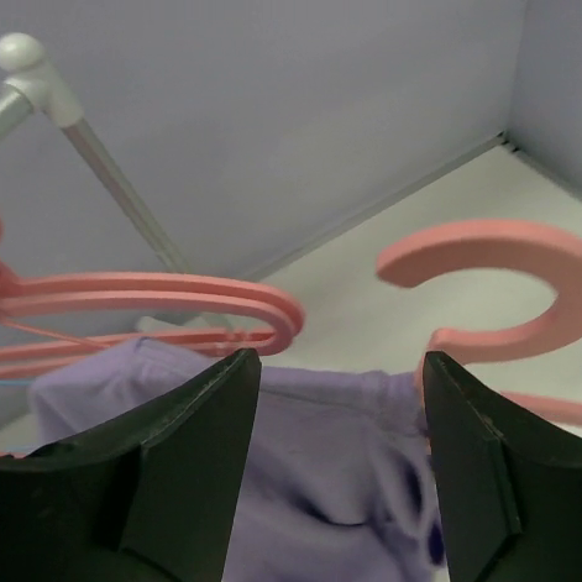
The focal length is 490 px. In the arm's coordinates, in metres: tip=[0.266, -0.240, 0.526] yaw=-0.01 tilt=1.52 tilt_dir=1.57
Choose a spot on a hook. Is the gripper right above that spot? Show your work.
Hook: pixel (523, 266)
Spot straight below the gripper: (403, 579)
Offset right in the picture ≈ 0.059 m
Offset up in the picture ≈ 0.024 m
Picture right, in the arm's axes = (cos(yaw), sin(yaw)) = (cos(-0.01), sin(-0.01)) = (1.000, -0.010)
Picture up, in the arm's axes = (-sin(yaw), cos(yaw)) = (0.010, 1.000)
Move = offset right × picture right + offset up × picture up = 0.059 × (1.000, -0.010) + 0.024 × (0.010, 1.000) = (0.059, 0.023) m
New position = tip + move = (0.266, -0.240) + (0.059, 0.023) = (0.325, -0.217) m
Length of the move = √(0.059² + 0.023²) = 0.063 m
Lined up (within 0.02 m)? 0.063 ≥ 0.02, so no
